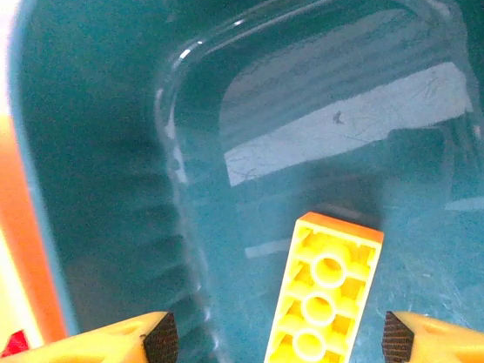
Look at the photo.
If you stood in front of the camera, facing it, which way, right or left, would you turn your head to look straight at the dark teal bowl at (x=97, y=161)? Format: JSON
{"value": "right"}

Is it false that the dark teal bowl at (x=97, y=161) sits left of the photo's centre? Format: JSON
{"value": "no"}

